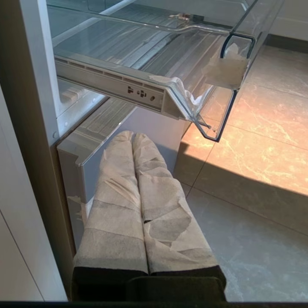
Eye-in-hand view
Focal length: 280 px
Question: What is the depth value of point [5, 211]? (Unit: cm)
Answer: About 39.8cm.

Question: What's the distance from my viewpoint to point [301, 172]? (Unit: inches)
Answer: It's about 63.7in away.

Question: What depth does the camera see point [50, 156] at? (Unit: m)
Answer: About 0.419m.

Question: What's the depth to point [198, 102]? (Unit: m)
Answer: Approximately 0.401m.

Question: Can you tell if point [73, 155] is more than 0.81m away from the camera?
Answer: no

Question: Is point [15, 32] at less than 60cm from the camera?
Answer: yes

